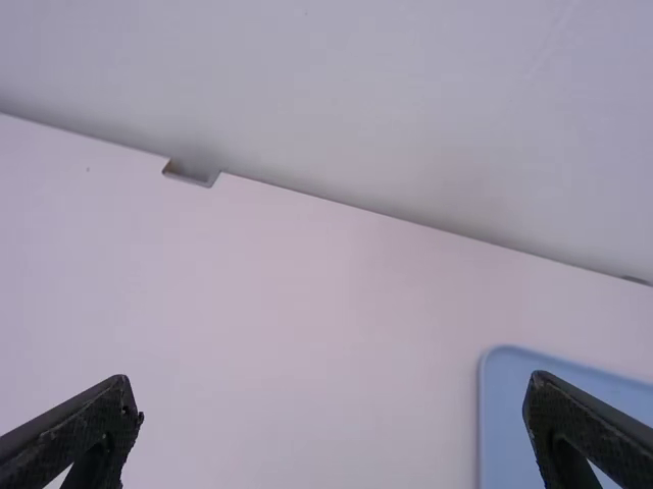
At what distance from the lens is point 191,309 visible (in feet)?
1.252

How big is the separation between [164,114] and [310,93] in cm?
19.0

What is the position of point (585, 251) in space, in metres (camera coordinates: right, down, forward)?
(0.322, 0.002, 0.496)

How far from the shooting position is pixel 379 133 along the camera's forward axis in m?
0.436

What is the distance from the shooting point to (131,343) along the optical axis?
0.352m

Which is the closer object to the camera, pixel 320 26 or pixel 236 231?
pixel 320 26

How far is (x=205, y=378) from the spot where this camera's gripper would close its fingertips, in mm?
282

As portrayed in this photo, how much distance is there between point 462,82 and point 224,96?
0.823 ft

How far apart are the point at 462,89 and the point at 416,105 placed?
0.046 metres

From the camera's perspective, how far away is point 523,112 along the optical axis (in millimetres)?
383

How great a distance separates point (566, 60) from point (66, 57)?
0.517m

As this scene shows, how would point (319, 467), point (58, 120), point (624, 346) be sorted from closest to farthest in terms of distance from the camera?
point (319, 467)
point (624, 346)
point (58, 120)

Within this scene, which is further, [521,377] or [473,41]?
[521,377]

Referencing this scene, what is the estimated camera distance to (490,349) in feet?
1.297

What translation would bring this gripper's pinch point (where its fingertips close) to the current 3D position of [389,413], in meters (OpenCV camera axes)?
(0.053, 0.109, 0.255)

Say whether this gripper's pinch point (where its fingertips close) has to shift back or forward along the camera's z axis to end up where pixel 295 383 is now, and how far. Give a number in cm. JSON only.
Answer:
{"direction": "forward", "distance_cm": 25.9}

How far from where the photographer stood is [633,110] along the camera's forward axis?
35.9cm

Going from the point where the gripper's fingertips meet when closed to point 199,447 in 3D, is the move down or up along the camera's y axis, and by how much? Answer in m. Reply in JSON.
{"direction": "down", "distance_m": 0.121}

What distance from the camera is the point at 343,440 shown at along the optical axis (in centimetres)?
33.1

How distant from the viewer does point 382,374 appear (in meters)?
0.371

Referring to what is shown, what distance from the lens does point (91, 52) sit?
1.437ft

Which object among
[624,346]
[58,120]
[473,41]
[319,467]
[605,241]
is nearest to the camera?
[319,467]

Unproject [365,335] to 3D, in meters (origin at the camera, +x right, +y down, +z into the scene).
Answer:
(0.037, 0.085, 0.392)

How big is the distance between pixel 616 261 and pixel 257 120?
47.3 centimetres

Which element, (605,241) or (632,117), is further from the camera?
(605,241)

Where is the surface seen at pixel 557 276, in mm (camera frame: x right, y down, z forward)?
(276, 33, 477)

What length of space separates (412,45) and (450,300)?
25.7 centimetres
